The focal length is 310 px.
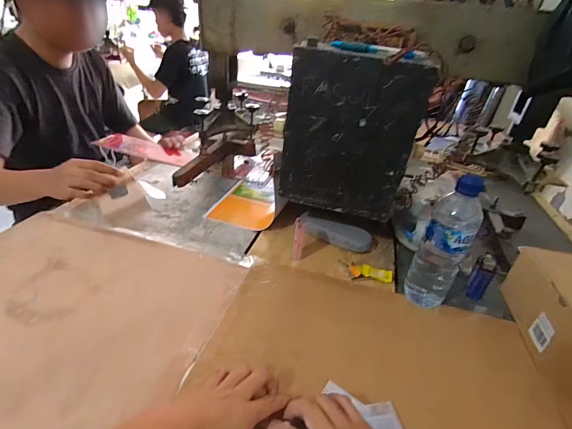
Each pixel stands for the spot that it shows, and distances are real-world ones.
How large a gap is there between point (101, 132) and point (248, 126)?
600 millimetres

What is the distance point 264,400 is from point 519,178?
63.0 cm

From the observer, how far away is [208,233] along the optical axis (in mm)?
636

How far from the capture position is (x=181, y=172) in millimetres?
691

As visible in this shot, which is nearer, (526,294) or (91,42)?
(526,294)

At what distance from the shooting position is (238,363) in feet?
1.208

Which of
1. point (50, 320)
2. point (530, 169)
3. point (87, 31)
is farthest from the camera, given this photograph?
point (87, 31)

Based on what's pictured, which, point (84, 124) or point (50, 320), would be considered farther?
point (84, 124)

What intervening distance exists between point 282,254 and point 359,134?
269 mm

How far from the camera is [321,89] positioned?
46.0 cm

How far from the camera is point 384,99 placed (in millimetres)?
445

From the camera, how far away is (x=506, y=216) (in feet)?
2.489

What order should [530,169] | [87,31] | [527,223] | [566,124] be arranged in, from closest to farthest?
1. [530,169]
2. [527,223]
3. [87,31]
4. [566,124]

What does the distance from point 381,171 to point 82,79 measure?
3.327 ft

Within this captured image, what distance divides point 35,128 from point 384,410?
1.070m

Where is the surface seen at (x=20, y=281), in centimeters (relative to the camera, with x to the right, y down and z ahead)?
(-41.5, 10.5, 48.6)

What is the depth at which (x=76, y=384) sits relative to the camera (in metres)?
0.368

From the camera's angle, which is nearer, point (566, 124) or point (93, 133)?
point (93, 133)

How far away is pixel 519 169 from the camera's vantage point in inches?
25.13

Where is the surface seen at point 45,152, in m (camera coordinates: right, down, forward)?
(-0.708, -0.184, 0.915)

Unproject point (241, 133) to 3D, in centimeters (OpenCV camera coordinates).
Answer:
(-12.3, -22.1, 85.3)

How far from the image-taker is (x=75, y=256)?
0.539 m

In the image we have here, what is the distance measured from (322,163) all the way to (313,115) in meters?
0.077
